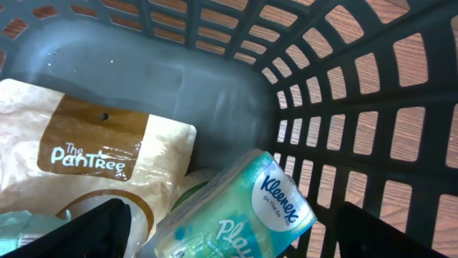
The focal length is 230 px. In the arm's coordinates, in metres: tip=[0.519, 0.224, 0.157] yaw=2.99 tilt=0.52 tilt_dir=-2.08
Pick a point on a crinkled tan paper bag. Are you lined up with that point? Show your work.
Crinkled tan paper bag: at (85, 158)
Where the gripper would land: (224, 207)
Gap right in the picture ≈ -0.092 m
Gap up in the picture ≈ 0.012 m
Picture right, in the arm's axes = (cos(yaw), sin(yaw)) = (cos(2.99), sin(2.99)) = (-0.989, 0.151)
Picture up, in the arm's axes = (-sin(yaw), cos(yaw)) = (-0.151, -0.989)
Move = gap right × picture right + gap up × picture up = -0.092 × (-0.989, 0.151) + 0.012 × (-0.151, -0.989) = (0.089, -0.026) m
New position = tip + move = (0.519, 0.224) + (0.089, -0.026) = (0.608, 0.198) m
Length of the move = √(0.089² + (-0.026)²) = 0.093 m
Lined up (within 0.02 m)? 0.093 ≥ 0.02, so no
